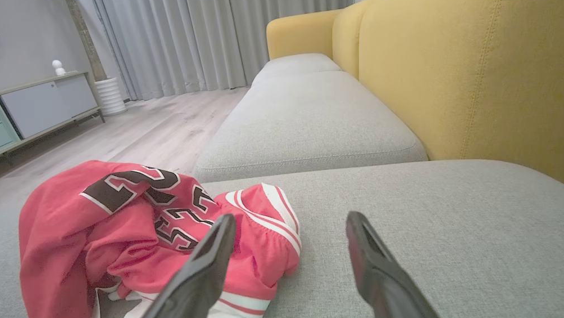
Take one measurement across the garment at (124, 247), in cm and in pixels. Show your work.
Actual size ~ 23.1 cm
Opposite edges: (21, 261), (298, 224)
Size in the image = sqrt((298 - 21)**2 + (261 - 224)**2) = 279 px
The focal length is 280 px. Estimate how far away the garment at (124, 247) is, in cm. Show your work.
Depth = focal length * actual size / size in the image = 280 * 23.1 / 279 = 23.2 cm
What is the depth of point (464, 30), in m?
0.492
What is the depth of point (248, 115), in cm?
86.7
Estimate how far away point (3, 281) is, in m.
0.306
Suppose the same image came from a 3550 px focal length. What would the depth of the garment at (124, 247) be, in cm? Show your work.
Depth = focal length * actual size / size in the image = 3550 * 23.1 / 279 = 293.9 cm
